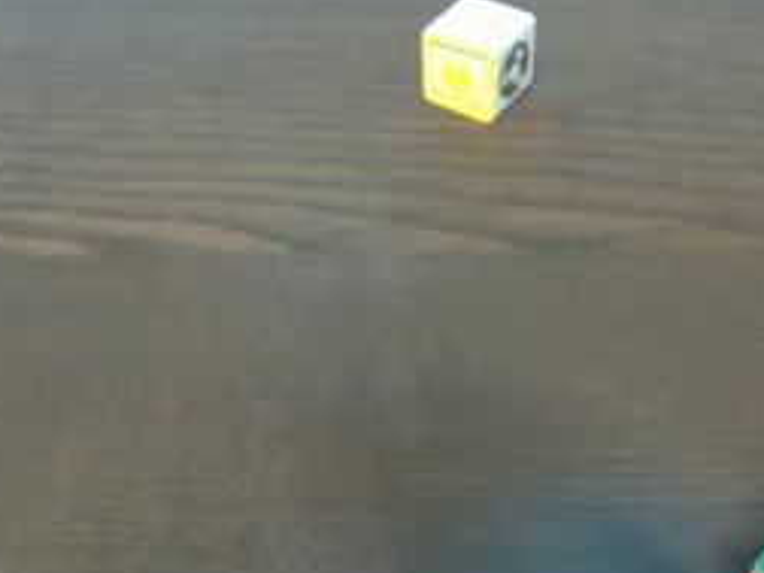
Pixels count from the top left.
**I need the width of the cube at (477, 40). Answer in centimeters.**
4.2

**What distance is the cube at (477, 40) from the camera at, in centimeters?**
34.1

